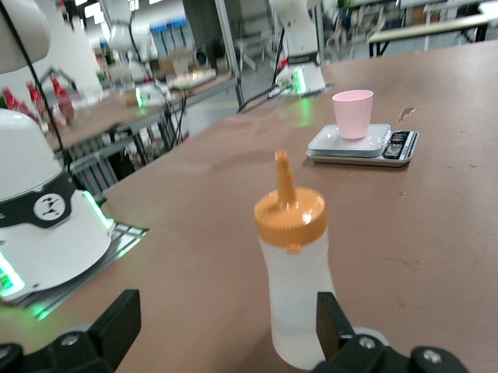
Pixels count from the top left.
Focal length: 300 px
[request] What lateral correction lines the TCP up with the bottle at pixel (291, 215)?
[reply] 3.9 centimeters right, more or less.
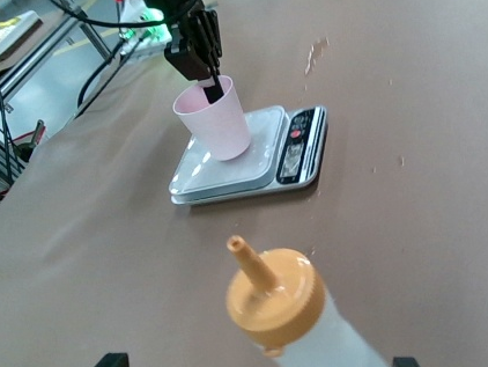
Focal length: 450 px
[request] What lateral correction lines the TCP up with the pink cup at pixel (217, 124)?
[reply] 7.5 centimeters left, more or less.
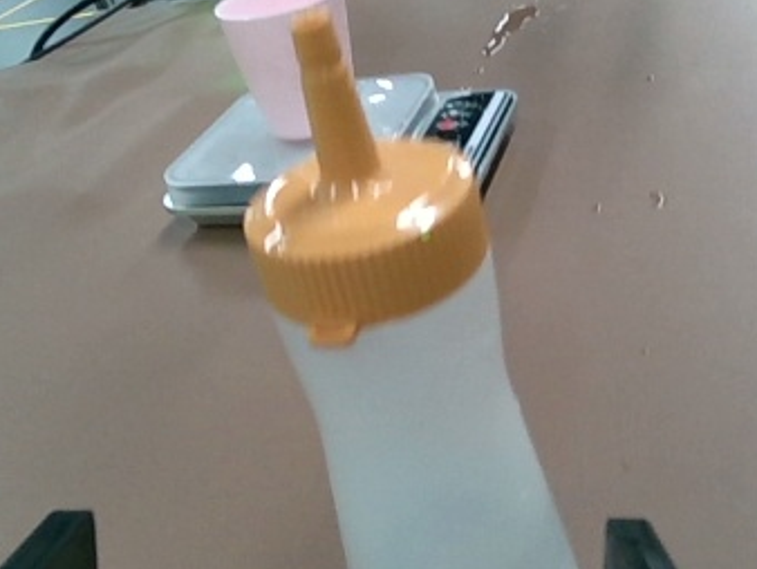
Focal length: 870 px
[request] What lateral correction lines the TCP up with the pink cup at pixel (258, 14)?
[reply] 8.0 centimeters left, more or less.
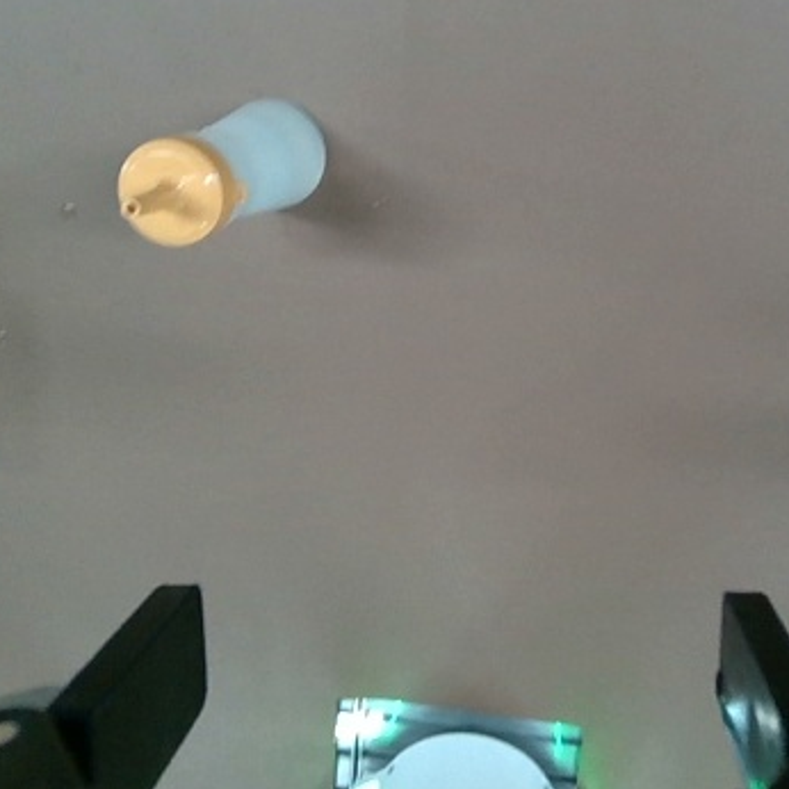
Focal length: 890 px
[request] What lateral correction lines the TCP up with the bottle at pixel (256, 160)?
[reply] 13.4 centimeters left, more or less.
